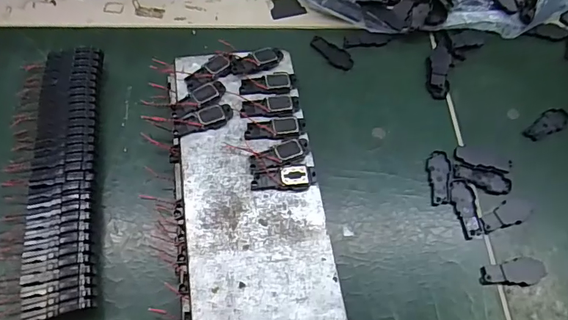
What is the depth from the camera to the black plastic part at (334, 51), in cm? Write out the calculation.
Edge pixels: (310, 42), (353, 66)
Actual size across the line of sight: about 3.9 cm
Apparent size = sqrt((353 - 310)^2 + (66 - 42)^2) = 49 px
Focal length: about 440 px
Distance = focal length * actual size / apparent size = 440 * 3.9 / 49 = 35.0 cm
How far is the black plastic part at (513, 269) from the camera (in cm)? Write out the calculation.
Edge pixels: (480, 271), (546, 271)
Actual size across the line of sight: about 4.1 cm
Apparent size = 546 - 480 = 66 px
Distance = focal length * actual size / apparent size = 440 * 4.1 / 66 = 27.3 cm
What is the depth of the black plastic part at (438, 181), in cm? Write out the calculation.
Edge pixels: (435, 150), (444, 203)
Actual size across the line of sight: about 3.7 cm
Apparent size = sqrt((444 - 435)^2 + (203 - 150)^2) = 54 px
Distance = focal length * actual size / apparent size = 440 * 3.7 / 54 = 30.1 cm
